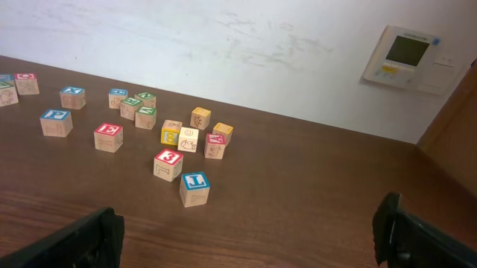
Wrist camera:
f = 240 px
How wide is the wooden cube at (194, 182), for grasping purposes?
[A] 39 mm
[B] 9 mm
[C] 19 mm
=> A
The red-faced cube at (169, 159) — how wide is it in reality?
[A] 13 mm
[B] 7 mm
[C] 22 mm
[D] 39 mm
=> D
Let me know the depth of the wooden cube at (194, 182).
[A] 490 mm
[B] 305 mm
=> B
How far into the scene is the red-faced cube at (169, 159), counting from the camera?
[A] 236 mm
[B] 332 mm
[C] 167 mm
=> B
